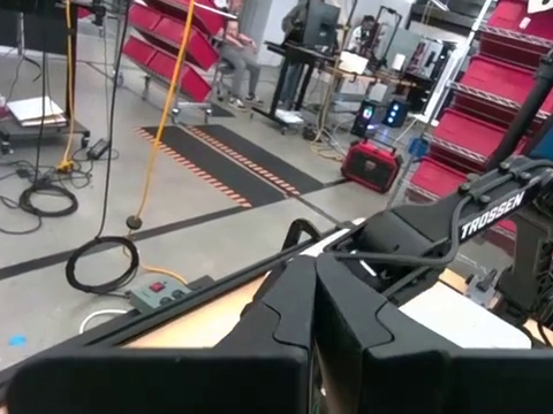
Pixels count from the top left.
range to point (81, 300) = 5.1 feet
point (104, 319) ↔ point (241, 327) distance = 5.5 feet
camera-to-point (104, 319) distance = 5.0 feet
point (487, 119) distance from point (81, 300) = 8.2 feet
